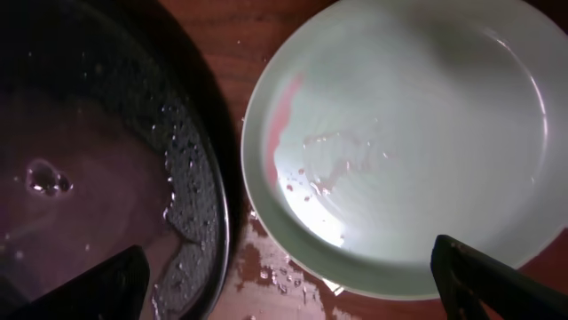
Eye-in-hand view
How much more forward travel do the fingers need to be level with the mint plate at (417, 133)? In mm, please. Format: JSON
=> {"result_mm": 100}
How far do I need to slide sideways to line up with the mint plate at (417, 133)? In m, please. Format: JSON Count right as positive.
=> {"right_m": 0.085}
